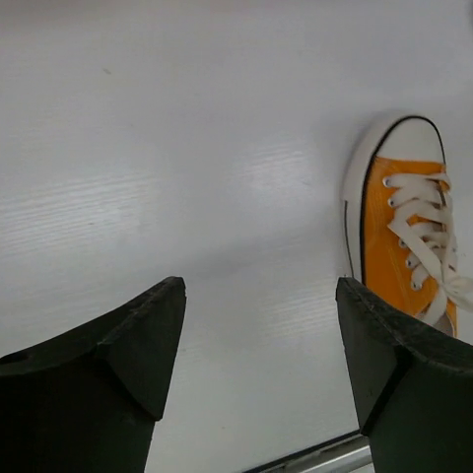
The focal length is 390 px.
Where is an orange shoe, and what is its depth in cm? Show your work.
Location: (401, 241)
Edge pixels: (347, 253), (451, 216)
Apparent span = √((451 - 347)² + (253 - 216)²) = 110 px
Real span ≈ 8.7 cm
Distance from the camera = focal length · real span / apparent span = 390 · 8.7 / 110 = 30.8 cm
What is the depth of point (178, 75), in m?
0.304
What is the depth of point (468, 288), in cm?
28.7
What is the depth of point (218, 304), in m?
0.315
